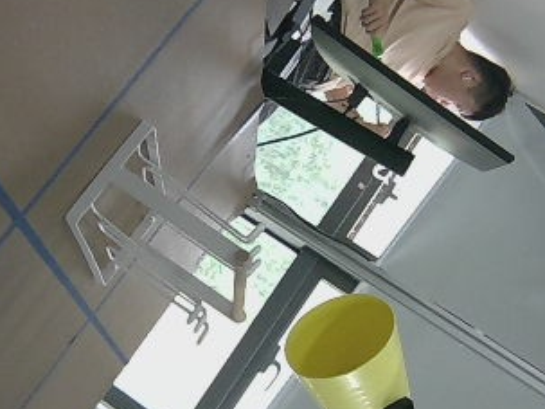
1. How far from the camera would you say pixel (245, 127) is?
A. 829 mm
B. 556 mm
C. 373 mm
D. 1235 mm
D.
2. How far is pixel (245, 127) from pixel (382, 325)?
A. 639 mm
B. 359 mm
A.
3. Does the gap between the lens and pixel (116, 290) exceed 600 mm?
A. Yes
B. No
A.
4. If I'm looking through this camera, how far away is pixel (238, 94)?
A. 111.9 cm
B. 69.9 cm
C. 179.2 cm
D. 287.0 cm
A.
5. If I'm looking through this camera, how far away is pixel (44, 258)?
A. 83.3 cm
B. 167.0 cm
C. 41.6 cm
A.
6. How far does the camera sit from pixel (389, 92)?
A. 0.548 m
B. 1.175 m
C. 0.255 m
B.
